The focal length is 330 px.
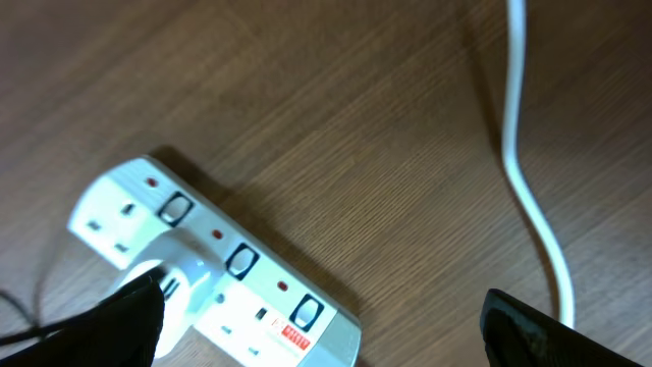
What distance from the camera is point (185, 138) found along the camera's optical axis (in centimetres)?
23.2

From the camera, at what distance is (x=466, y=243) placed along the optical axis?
23.2cm

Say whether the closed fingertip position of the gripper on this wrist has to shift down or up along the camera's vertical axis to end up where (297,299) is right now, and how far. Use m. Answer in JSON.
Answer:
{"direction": "down", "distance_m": 0.041}

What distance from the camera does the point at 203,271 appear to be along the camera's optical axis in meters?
0.179

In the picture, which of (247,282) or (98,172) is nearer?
(247,282)

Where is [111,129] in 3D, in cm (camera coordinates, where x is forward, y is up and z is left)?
(23.2, 3.7, 14.9)

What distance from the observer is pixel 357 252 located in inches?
9.21

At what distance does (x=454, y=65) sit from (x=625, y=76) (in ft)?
0.381

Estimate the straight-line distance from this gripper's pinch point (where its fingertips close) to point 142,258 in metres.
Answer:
0.128

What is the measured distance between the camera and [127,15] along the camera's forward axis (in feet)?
0.747

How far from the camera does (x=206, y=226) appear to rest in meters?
0.213

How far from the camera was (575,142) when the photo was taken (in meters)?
0.227

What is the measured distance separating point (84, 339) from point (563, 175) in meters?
0.272

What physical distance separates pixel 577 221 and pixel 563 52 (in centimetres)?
11.7

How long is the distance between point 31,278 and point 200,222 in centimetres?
14.3

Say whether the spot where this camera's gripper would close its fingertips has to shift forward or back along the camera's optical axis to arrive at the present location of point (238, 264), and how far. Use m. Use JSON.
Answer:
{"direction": "forward", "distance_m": 0.116}

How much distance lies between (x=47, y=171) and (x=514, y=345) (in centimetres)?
29.3

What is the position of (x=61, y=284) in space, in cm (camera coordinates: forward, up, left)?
(23.8, -7.4, 19.0)

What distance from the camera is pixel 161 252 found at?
7.06 inches

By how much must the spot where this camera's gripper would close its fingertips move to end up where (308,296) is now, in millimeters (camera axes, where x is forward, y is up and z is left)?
(123, -40, 9)

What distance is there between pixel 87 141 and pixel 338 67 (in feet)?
0.608

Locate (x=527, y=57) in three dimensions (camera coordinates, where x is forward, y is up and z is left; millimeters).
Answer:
(224, 86, -140)

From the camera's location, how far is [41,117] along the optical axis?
0.762 feet
